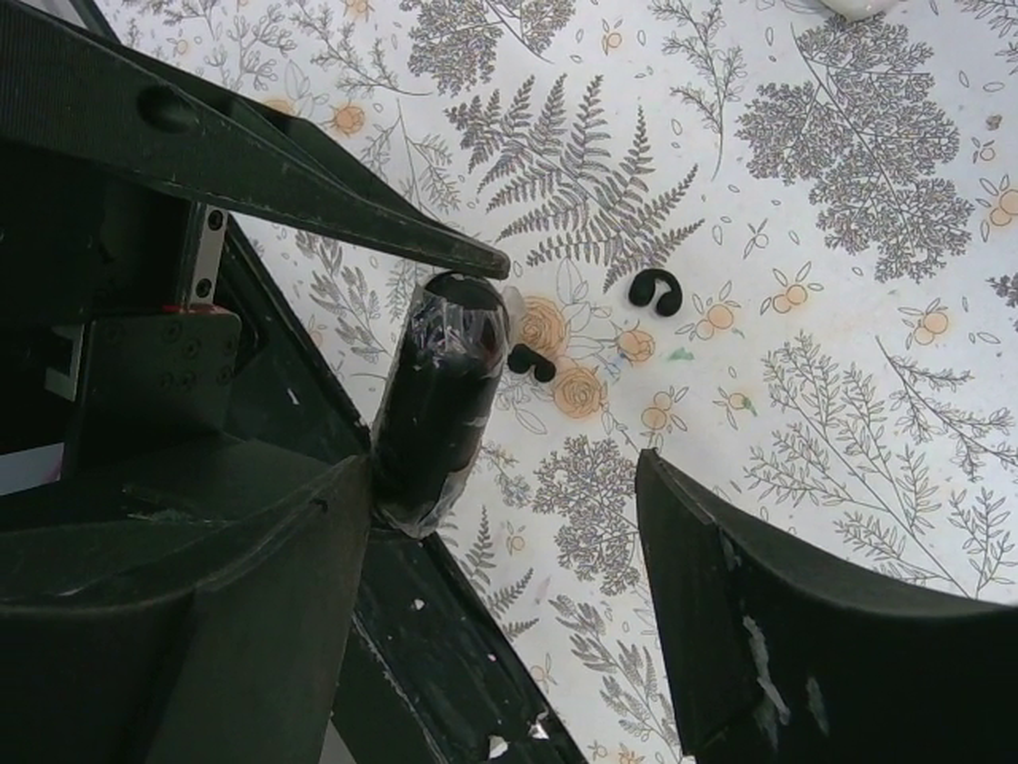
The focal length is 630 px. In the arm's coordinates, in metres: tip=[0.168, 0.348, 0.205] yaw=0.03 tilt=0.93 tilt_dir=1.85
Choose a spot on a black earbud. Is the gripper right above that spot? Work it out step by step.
Black earbud: at (644, 285)
Where the gripper would land: (621, 432)
Offset right in the picture ≈ 0.013 m
Offset up in the picture ≈ 0.075 m
Picture right, in the arm's axes = (cos(yaw), sin(yaw)) = (cos(0.03), sin(0.03)) = (1.000, 0.030)
Picture up, in the arm's axes = (-sin(yaw), cos(yaw)) = (-0.030, 1.000)
Move = offset right × picture right + offset up × picture up = 0.013 × (1.000, 0.030) + 0.075 × (-0.030, 1.000) = (0.011, 0.075) m
Goal = tip + move = (0.168, 0.348) + (0.011, 0.075) = (0.179, 0.423) m
Distance to move = √(0.011² + 0.075²) = 0.076 m
Lined up (within 0.02 m)? 0.076 ≥ 0.02, so no
